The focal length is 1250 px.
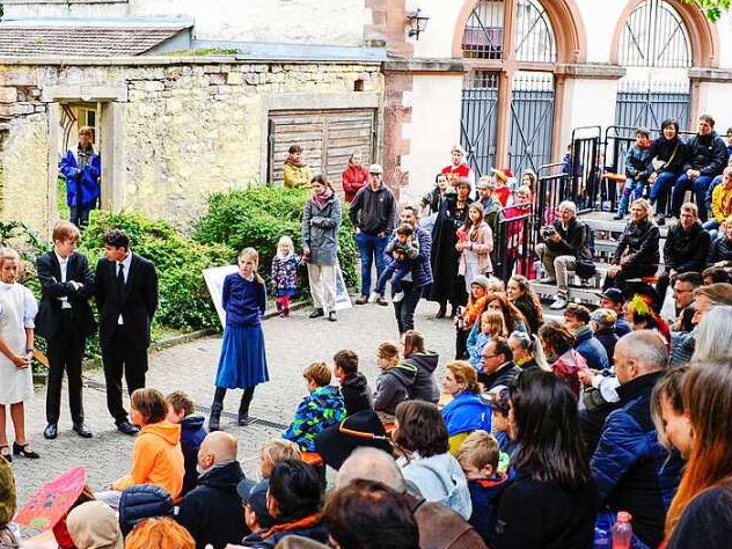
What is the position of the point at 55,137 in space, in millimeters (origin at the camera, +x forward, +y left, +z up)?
(16580, 4075, 1798)

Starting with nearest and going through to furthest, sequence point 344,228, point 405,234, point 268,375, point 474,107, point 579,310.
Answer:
point 579,310, point 268,375, point 405,234, point 344,228, point 474,107

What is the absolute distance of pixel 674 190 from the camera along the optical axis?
17487 mm

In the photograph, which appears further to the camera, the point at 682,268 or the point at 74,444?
the point at 682,268

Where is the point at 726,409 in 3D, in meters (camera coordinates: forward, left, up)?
(3.00, -0.87, -0.33)

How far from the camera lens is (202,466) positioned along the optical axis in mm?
6840

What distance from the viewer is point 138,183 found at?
1788 cm

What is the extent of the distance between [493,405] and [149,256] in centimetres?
870

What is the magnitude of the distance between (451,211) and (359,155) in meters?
6.31

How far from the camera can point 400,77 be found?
71.9 ft

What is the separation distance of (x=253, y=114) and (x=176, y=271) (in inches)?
179

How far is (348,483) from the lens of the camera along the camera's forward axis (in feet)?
13.6

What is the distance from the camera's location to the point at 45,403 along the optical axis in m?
12.1

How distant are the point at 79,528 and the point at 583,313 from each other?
208 inches

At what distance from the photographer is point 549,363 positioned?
9088 millimetres

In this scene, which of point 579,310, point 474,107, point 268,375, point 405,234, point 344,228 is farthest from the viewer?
point 474,107

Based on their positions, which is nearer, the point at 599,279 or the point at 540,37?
the point at 599,279

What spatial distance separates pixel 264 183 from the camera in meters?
19.7

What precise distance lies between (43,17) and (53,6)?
1.40 feet

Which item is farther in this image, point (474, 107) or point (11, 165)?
point (474, 107)

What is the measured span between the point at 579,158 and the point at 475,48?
11.8 feet

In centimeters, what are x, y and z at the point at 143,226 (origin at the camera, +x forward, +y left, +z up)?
(1591, 281, 61)

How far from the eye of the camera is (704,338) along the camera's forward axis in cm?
601
